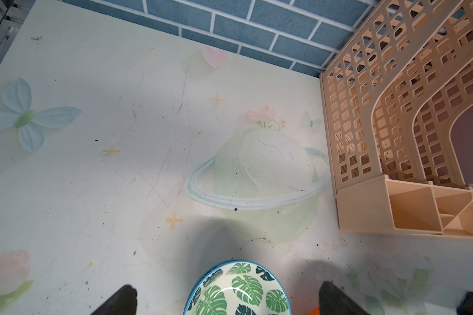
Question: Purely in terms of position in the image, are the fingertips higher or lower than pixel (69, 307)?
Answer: In the image, the fingertips appear higher than pixel (69, 307).

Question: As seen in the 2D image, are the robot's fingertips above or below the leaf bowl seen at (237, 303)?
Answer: The robot's fingertips appear above the leaf bowl seen at (237, 303) in the 2D image.

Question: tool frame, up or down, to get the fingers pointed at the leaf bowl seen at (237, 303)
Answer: In the gripper frame, the vertical direction toward the leaf bowl seen at (237, 303) is down.

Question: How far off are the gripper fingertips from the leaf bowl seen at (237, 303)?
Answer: Measured from the fingertips, the leaf bowl seen at (237, 303) is 0.181 m away.

